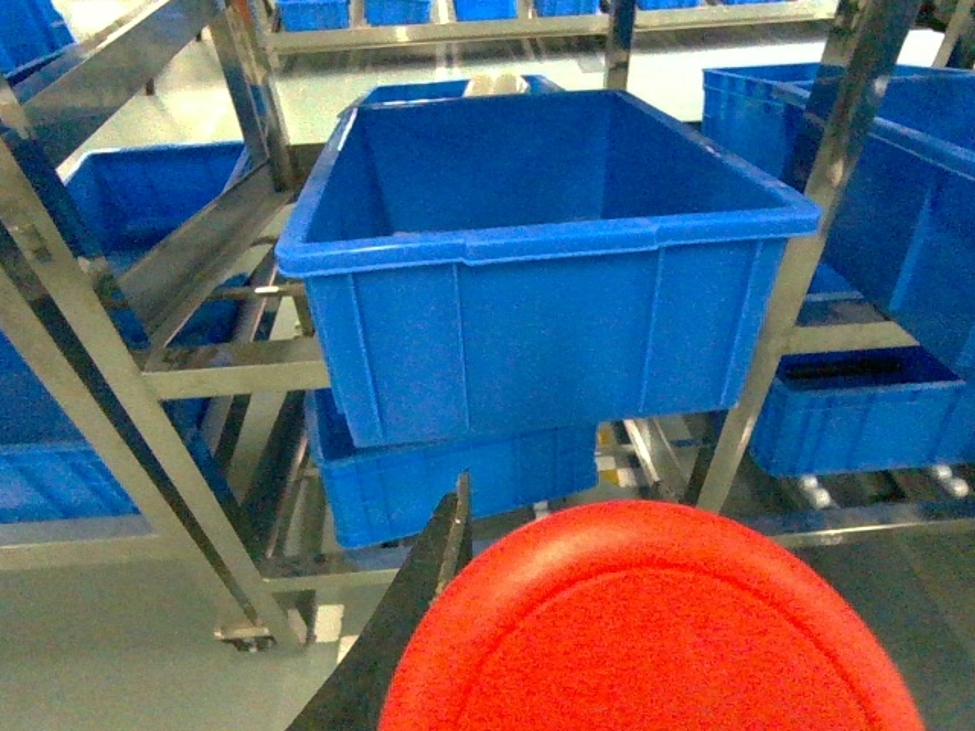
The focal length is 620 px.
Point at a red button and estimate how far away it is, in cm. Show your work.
Pixel: (648, 625)
Opposite edges: (424, 615), (858, 615)
Span in the image = 858 − 424 = 434 px
True span ≈ 4.9 cm
Distance = focal length × true span / span in the image = 620 × 4.9 / 434 = 7.0 cm
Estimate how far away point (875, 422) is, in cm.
94.4
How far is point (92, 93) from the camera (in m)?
0.648
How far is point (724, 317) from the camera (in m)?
0.438
